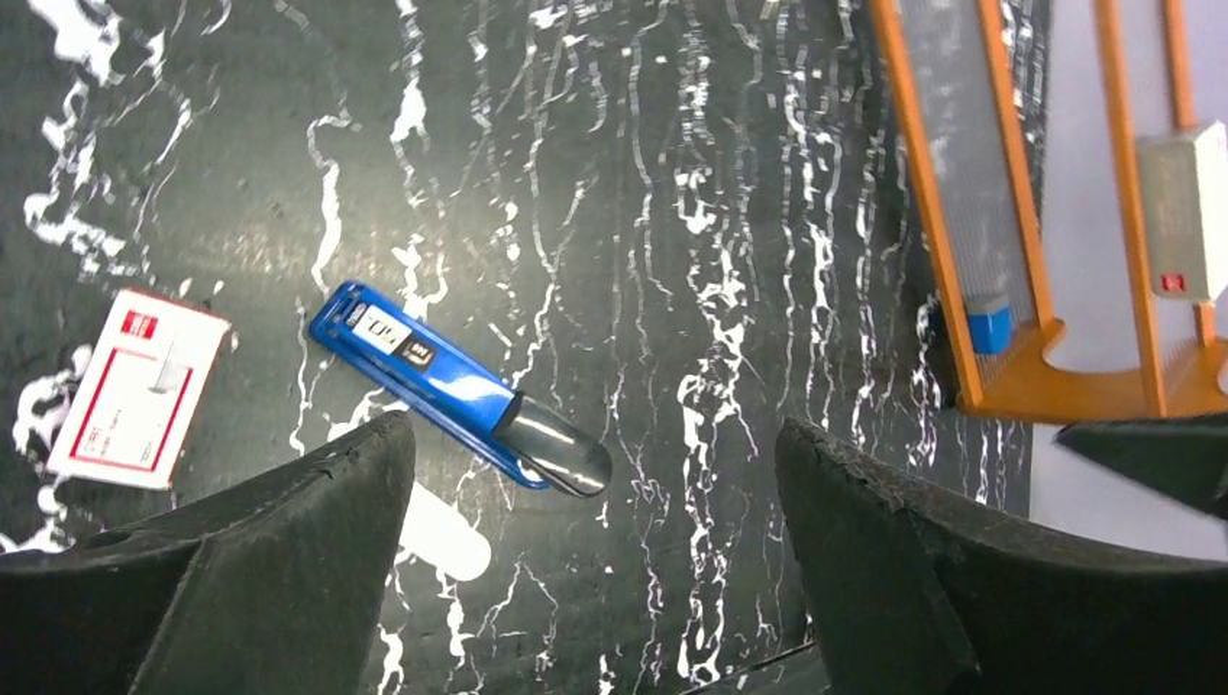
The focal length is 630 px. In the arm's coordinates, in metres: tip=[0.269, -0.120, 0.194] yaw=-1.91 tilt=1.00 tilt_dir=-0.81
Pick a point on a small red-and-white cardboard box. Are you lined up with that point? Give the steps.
Small red-and-white cardboard box: pixel (116, 445)
Where the gripper would land if it went straight down: (394, 385)
Offset right in the image ≈ -0.099 m
Offset up in the image ≈ -0.019 m
Image right, in the arm's axes = (cos(yaw), sin(yaw)) = (cos(-1.91), sin(-1.91)) = (-0.333, -0.943)
Image up, in the arm's axes = (-sin(yaw), cos(yaw)) = (0.943, -0.333)
Move = offset right * image right + offset up * image up = -0.099 * (-0.333, -0.943) + (-0.019) * (0.943, -0.333) = (0.015, 0.100) m
New position = tip + move = (0.269, -0.120) + (0.015, 0.100) = (0.284, -0.020) m
Length of the move = sqrt(0.015^2 + 0.100^2) = 0.101 m
Lined up (within 0.02 m)? 0.101 >= 0.02, so no
